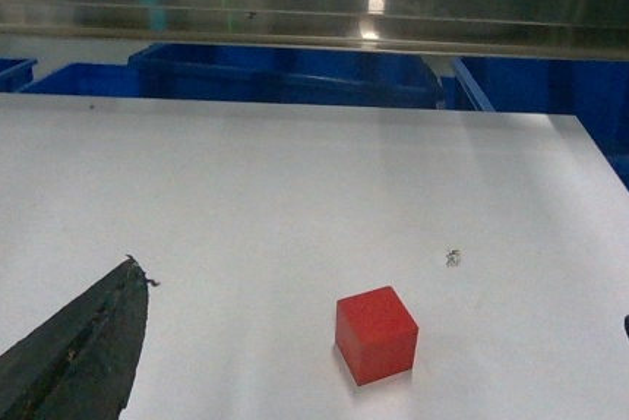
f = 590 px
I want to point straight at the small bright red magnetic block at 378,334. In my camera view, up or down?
down
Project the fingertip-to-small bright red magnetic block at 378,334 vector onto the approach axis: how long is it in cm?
14.6
